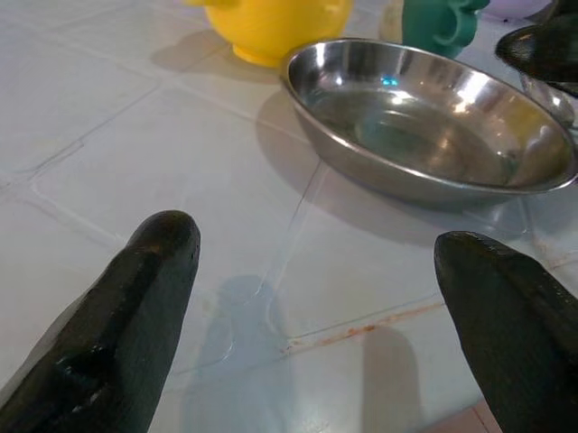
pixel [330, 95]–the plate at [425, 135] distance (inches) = 2.6
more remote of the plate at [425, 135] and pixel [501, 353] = plate at [425, 135]
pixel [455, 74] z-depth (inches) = 9.8
